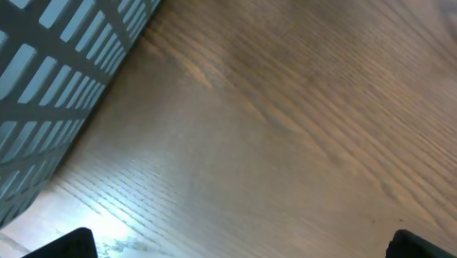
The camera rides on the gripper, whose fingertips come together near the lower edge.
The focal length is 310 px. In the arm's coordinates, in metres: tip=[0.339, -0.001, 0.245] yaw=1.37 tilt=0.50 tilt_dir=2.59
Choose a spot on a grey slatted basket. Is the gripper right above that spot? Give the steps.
Grey slatted basket: pixel (30, 71)
Where the gripper would land: (196, 170)
Error right in the picture ~ -0.087 m
Error up in the picture ~ 0.064 m
Picture right, in the arm's axes = (cos(yaw), sin(yaw)) = (cos(1.37), sin(1.37)) = (0.199, 0.980)
Picture up, in the arm's axes = (-sin(yaw), cos(yaw)) = (-0.980, 0.199)
Move = error right * picture right + error up * picture up = -0.087 * (0.199, 0.980) + 0.064 * (-0.980, 0.199) = (-0.080, -0.073) m
New position = tip + move = (0.339, -0.001) + (-0.080, -0.073) = (0.259, -0.074) m
Length of the move = sqrt((-0.080)**2 + (-0.073)**2) = 0.108 m
Lined up (within 0.02 m)? 0.108 >= 0.02, so no
